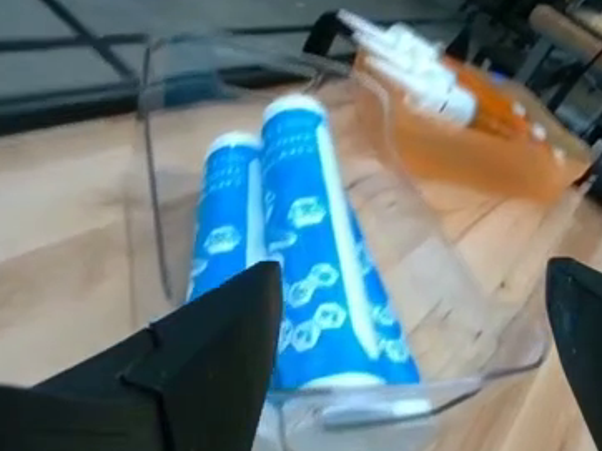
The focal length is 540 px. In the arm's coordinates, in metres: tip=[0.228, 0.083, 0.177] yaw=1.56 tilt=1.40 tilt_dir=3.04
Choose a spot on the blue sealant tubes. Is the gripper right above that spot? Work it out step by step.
Blue sealant tubes: pixel (316, 255)
Where the gripper would land: below the image
Gap right in the image ≈ 0.009 m
Gap up in the image ≈ 0.133 m
Image right, in the arm's axes = (cos(yaw), sin(yaw)) = (cos(1.56), sin(1.56)) = (0.011, 1.000)
Image up, in the arm's axes = (-sin(yaw), cos(yaw)) = (-1.000, 0.011)
Move = gap right × image right + gap up × image up = 0.009 × (0.011, 1.000) + 0.133 × (-1.000, 0.011) = (-0.133, 0.010) m
Goal = tip + move = (0.228, 0.083) + (-0.133, 0.010) = (0.095, 0.093) m
Length of the move = √((-0.133)² + 0.010²) = 0.133 m
Lined up (within 0.02 m)? 0.133 ≥ 0.02, so no
